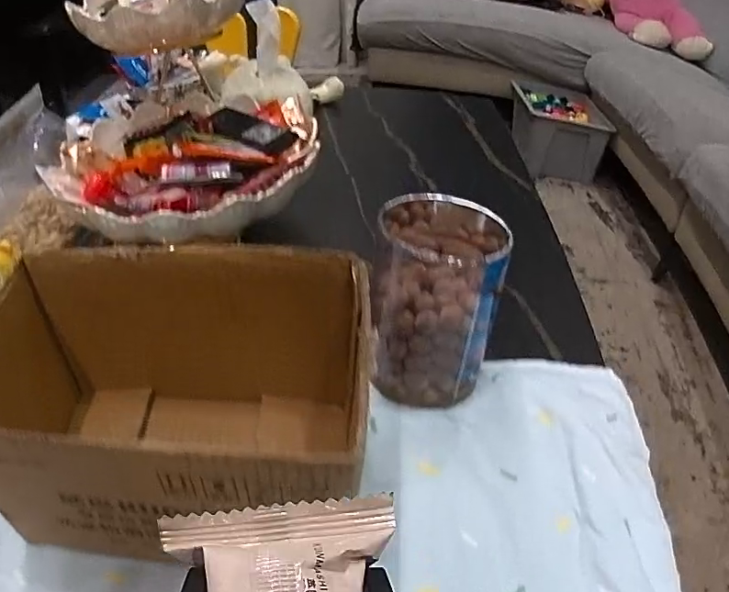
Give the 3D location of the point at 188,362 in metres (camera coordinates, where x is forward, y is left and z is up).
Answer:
(0.397, 0.128, -0.046)

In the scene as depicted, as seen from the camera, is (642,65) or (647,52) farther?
(647,52)

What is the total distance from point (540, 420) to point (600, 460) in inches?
2.32

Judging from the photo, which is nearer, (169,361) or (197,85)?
(169,361)

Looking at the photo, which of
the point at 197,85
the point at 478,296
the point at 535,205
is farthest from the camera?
the point at 197,85

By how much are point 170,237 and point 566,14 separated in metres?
1.973

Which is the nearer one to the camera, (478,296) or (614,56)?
(478,296)

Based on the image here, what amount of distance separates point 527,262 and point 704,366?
30.20 inches

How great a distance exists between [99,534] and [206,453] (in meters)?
0.138

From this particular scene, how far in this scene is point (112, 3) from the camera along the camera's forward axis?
519 millimetres

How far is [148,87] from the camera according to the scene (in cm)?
82.8

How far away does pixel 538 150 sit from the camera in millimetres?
1611

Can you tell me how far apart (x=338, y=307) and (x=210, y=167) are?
223mm

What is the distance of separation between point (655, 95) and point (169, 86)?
3.802 feet

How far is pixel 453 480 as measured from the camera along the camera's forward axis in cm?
39.3

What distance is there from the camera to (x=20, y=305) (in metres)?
0.331

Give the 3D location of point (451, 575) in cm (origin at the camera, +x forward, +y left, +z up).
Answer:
(33.6, -6.1, -17.9)

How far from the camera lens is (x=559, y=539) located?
0.360 meters

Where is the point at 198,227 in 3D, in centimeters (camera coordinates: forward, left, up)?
(47.6, 14.0, 6.3)

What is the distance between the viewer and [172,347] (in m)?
0.389

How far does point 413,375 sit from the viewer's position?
0.428 m

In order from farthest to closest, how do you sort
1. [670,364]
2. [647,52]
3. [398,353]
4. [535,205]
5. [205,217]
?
[647,52], [670,364], [535,205], [205,217], [398,353]

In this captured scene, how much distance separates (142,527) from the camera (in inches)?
11.12
